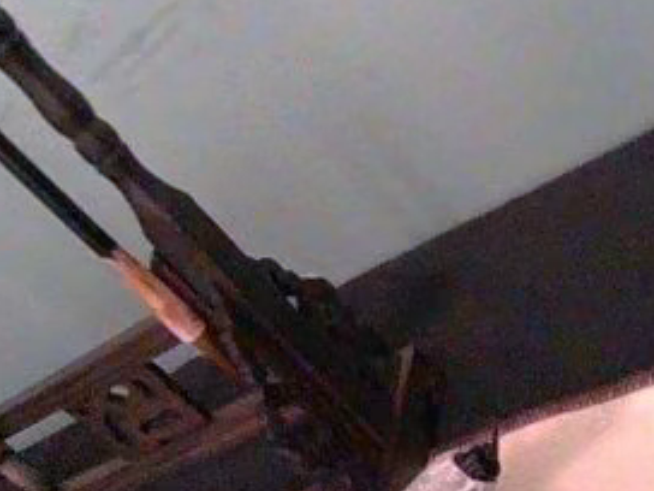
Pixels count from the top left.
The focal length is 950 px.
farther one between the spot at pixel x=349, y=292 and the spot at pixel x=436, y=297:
the spot at pixel x=349, y=292
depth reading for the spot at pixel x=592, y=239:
37.8 cm
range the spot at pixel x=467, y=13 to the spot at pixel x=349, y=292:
16.1 cm
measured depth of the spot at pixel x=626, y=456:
27.7 cm
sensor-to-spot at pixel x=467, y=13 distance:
40.3 cm
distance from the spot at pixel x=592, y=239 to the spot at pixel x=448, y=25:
11.0 cm
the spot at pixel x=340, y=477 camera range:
30.2 cm
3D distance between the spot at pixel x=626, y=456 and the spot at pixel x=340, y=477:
9.0 cm
